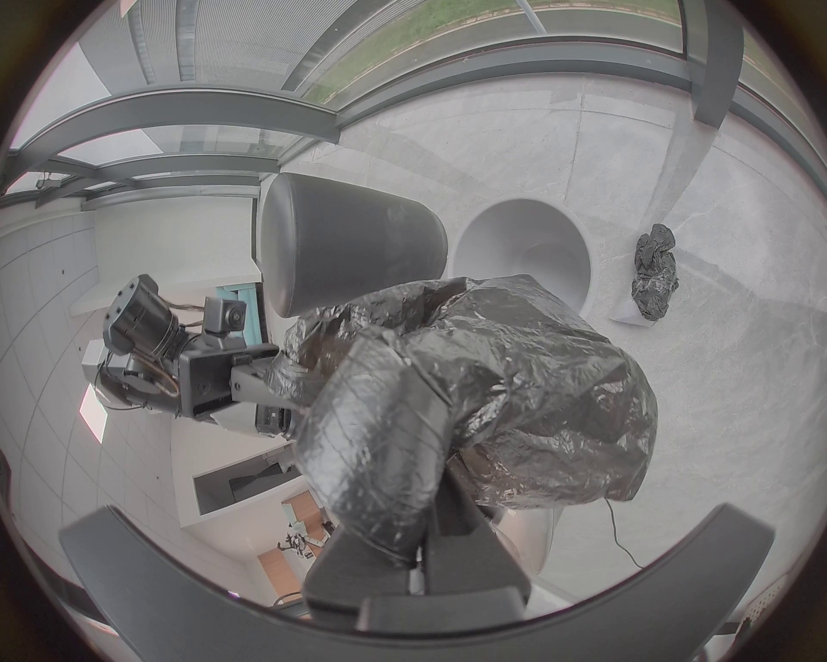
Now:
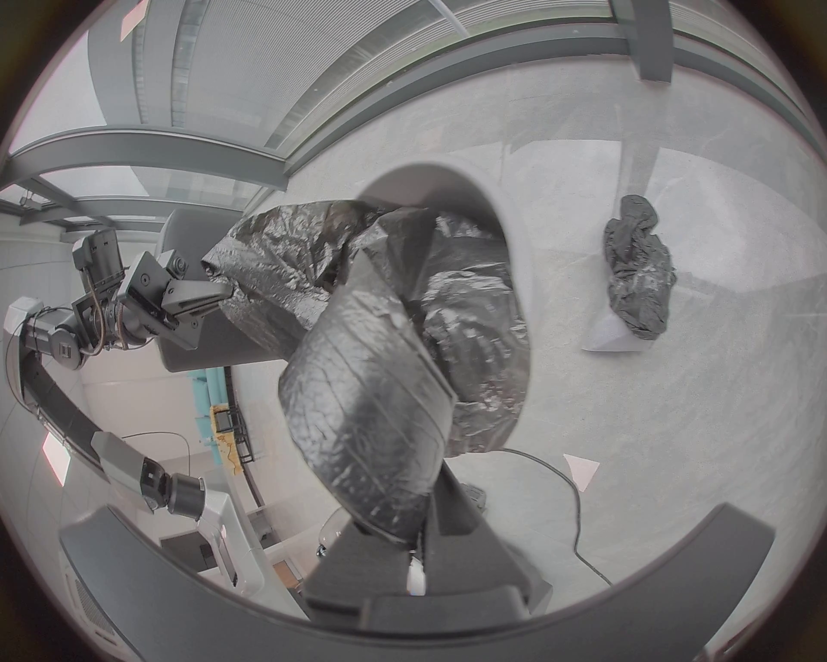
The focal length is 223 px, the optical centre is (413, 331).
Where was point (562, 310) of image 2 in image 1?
[600, 289]
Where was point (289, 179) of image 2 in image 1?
[341, 132]
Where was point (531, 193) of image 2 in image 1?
[591, 199]
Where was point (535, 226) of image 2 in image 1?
[590, 225]
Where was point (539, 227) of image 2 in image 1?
[593, 227]
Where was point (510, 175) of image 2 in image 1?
[577, 179]
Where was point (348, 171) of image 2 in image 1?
[418, 136]
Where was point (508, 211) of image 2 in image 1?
[594, 254]
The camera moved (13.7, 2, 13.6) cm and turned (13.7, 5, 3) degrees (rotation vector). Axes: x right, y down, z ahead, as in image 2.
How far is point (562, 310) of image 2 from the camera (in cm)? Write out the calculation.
In image 1: (600, 289)
Lens distortion: too large to triangulate
Depth by eye ≈ 28.6 cm
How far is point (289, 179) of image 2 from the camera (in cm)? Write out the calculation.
In image 1: (341, 132)
Lens distortion: too large to triangulate
Depth by eye ≈ 96.1 cm
